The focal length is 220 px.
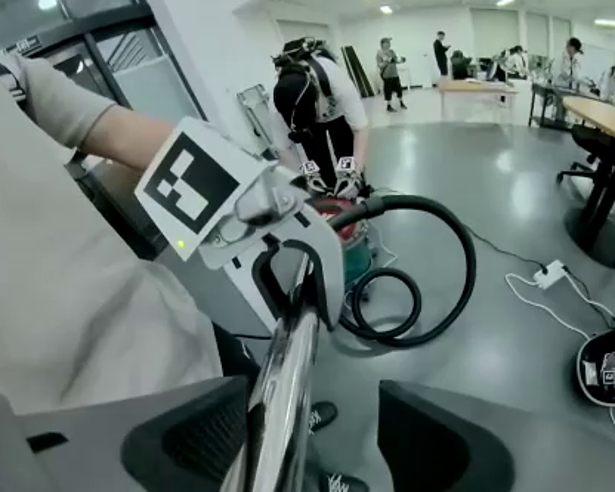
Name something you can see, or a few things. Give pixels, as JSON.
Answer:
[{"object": "wand", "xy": [278, 420]}]

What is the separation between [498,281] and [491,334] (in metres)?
0.317

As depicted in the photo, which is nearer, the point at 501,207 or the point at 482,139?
the point at 501,207

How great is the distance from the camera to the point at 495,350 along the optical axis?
71.9cm

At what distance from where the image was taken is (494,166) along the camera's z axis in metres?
1.675

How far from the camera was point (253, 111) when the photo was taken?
10.220ft

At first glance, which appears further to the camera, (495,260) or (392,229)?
(392,229)

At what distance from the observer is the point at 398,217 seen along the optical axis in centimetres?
153.5

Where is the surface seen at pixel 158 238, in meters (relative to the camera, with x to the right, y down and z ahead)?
(-1.777, -0.123, 2.409)

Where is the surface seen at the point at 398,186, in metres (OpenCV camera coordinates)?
(0.774, -0.518, 1.834)

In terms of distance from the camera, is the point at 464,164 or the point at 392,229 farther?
the point at 464,164

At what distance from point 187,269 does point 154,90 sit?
7.513 ft

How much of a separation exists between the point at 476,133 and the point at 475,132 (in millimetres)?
62

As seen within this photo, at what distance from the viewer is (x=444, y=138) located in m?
2.372

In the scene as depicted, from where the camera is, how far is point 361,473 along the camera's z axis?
561 millimetres

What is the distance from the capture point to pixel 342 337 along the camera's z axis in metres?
1.017

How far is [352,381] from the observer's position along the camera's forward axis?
2.770ft

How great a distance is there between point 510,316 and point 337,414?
0.908 metres
